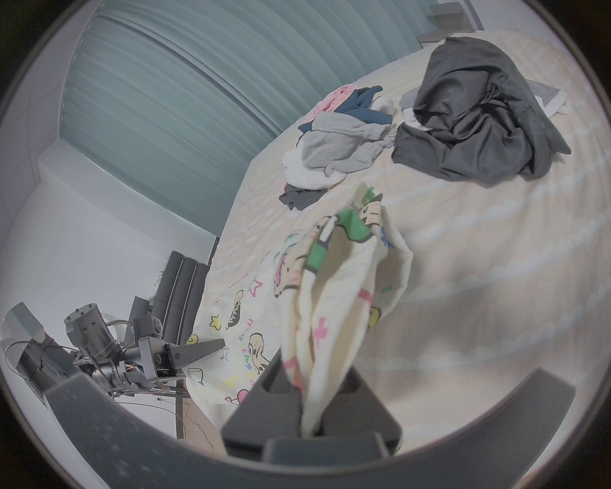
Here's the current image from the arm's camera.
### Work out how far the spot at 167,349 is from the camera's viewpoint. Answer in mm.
About 146 mm.

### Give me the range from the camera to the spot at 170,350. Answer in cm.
It's 14.3 cm away.

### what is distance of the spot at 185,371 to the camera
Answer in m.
Estimated at 0.141 m.

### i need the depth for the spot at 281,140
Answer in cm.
The depth is 91.8 cm.

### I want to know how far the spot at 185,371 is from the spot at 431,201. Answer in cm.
~39.7 cm

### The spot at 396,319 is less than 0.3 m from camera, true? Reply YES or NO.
YES

